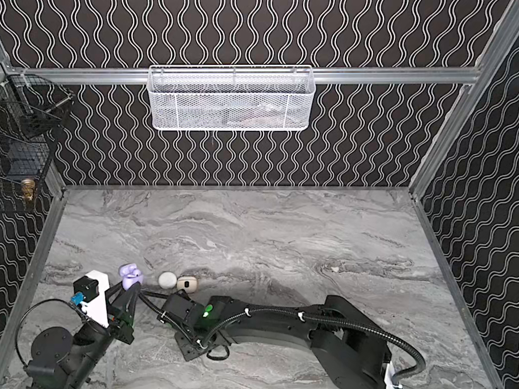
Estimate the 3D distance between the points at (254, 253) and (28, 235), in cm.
65.8
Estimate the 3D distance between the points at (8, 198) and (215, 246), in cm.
56.3
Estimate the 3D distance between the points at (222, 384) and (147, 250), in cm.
42.5
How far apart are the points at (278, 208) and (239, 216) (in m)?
0.13
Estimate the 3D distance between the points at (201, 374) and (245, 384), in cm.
10.4
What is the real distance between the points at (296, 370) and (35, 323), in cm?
65.2
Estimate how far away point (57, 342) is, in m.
0.54
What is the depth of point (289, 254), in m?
1.07
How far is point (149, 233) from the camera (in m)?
1.12
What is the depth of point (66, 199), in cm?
122.0
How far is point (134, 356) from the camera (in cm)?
88.9
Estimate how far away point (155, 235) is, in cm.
111.3
